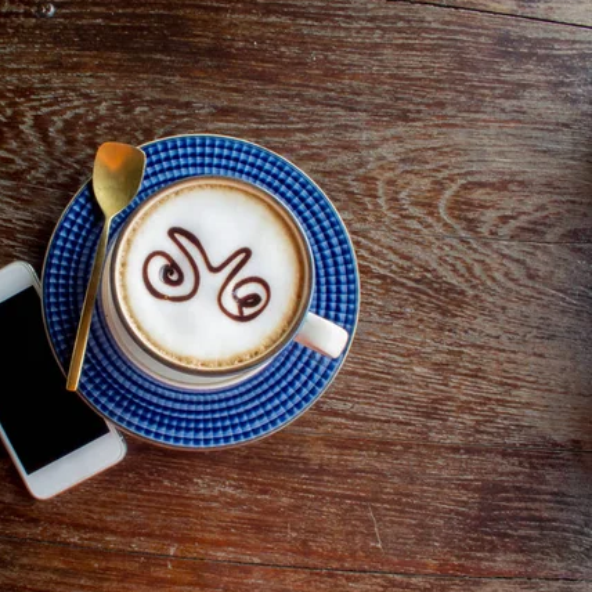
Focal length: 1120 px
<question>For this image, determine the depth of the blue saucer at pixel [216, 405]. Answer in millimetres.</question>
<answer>Close to 598 mm.</answer>
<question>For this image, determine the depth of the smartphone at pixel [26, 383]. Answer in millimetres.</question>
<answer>Close to 637 mm.</answer>
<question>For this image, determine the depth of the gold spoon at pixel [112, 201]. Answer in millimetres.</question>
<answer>Close to 599 mm.</answer>
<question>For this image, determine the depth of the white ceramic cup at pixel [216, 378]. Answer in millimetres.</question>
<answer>Close to 563 mm.</answer>
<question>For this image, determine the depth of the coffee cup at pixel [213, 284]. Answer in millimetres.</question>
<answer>Close to 556 mm.</answer>
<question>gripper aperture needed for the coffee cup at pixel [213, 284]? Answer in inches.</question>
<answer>I'd say 4.2 in.</answer>
